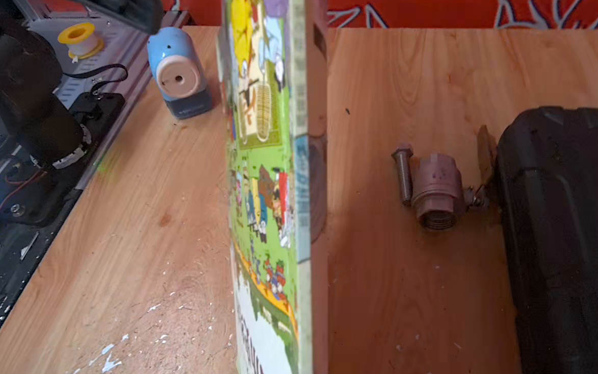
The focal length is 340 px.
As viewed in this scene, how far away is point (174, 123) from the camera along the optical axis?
0.458m

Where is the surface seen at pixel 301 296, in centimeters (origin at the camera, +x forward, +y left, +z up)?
(7.6, -0.1, -2.3)

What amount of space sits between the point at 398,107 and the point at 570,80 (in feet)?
0.712

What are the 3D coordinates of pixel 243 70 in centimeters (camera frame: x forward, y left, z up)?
(12.4, 1.9, 3.8)

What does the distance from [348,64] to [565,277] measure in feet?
1.180

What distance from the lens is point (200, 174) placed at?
0.404 m

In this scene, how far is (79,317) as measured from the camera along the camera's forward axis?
1.049 ft

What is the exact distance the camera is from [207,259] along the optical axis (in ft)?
1.113

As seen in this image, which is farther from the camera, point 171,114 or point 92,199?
point 171,114

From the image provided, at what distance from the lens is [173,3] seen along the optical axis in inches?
24.56

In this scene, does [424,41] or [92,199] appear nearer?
[92,199]

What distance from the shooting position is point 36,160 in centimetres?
41.8

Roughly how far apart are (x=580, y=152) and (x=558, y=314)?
0.138m

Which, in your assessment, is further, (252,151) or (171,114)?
(171,114)

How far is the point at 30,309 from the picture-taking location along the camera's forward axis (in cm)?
32.9

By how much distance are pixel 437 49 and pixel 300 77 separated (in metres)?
0.483

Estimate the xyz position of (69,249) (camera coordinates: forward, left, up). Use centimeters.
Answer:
(36.3, 24.1, -6.2)

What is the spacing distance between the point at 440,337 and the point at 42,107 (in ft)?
1.469

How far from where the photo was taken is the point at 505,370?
10.03 inches

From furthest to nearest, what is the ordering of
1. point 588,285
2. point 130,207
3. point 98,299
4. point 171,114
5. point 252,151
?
point 171,114
point 130,207
point 98,299
point 588,285
point 252,151

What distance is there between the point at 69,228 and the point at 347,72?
0.384m

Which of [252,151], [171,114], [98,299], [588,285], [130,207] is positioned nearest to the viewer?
[252,151]

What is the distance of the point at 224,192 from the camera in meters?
0.384
